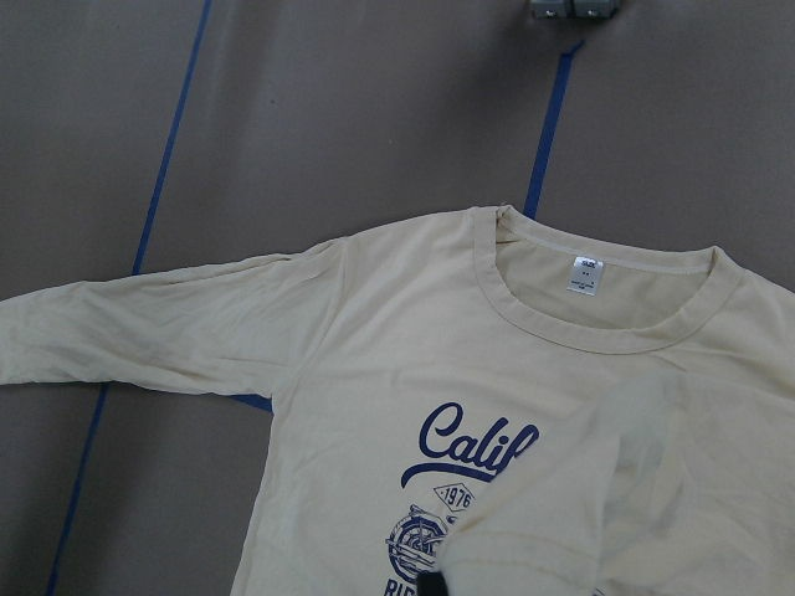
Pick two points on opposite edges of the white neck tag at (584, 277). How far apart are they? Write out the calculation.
True size ~ 2.6 cm
Edges: (581, 292), (590, 258)
Size in pixels = sqrt((590 - 581)**2 + (292 - 258)**2) = 35 px
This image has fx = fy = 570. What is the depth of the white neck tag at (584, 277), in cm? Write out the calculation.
Depth = focal length * true size / size in pixels = 570 * 2.6 / 35 = 42.3 cm
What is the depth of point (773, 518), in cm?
36.0
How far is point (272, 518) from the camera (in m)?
0.50
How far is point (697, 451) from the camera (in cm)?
38.2
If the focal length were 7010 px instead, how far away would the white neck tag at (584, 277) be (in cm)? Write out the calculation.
Depth = focal length * true size / size in pixels = 7010 * 2.6 / 35 = 520.7 cm
